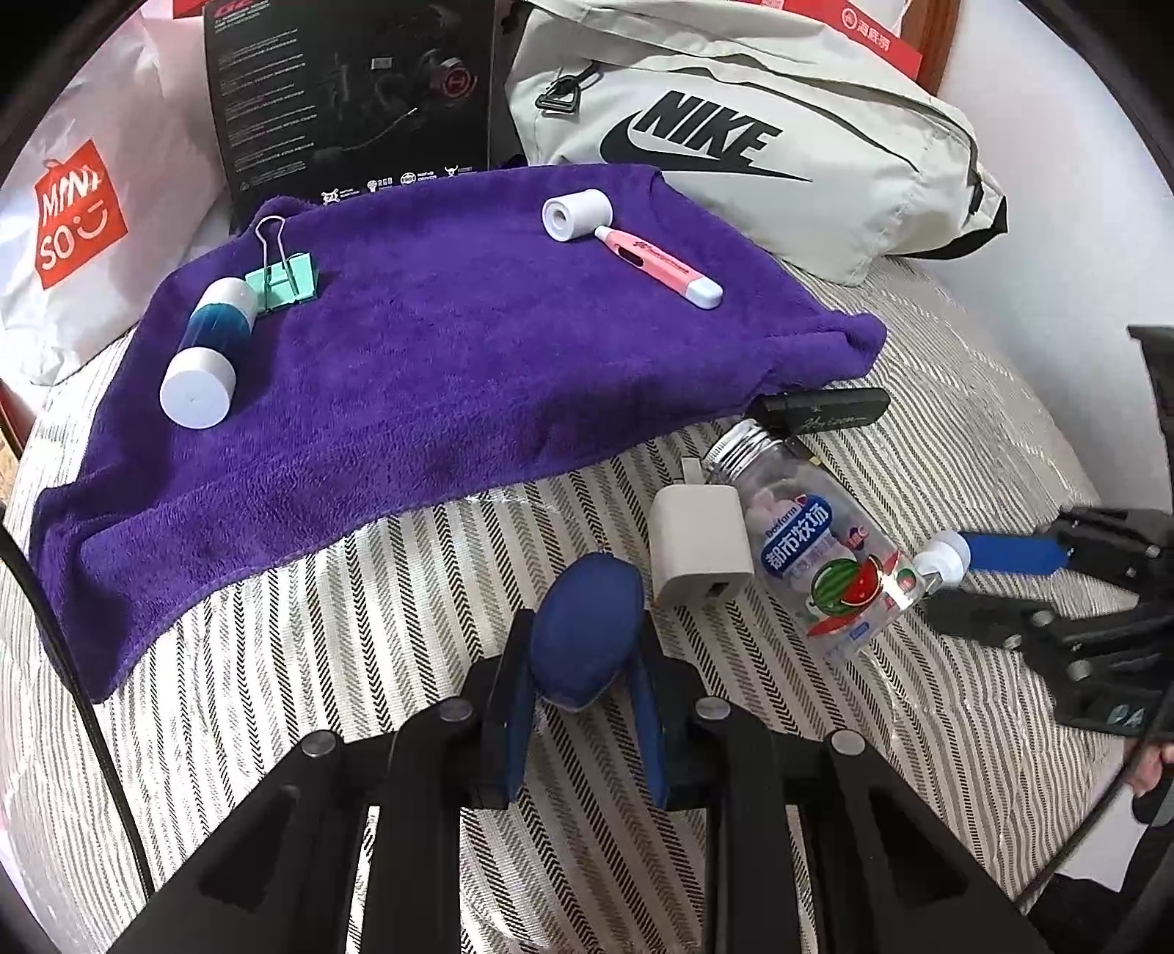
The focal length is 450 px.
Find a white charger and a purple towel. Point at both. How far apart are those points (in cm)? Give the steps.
White charger: at (701, 547), depth ≈ 11.8 cm
Purple towel: at (441, 353), depth ≈ 17.5 cm
Offset in the image plane ≈ 11.9 cm
Depth offset = 17.5 − 11.8 = 5.7 cm
Total distance = √(offset in the image plane² + depth offset²) = √(11.9² + 5.7²) = 13.2 cm
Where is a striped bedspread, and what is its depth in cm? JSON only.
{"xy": [954, 412], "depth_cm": 21.1}
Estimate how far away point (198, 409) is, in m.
0.135
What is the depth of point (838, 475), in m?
0.170
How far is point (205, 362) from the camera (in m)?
0.127
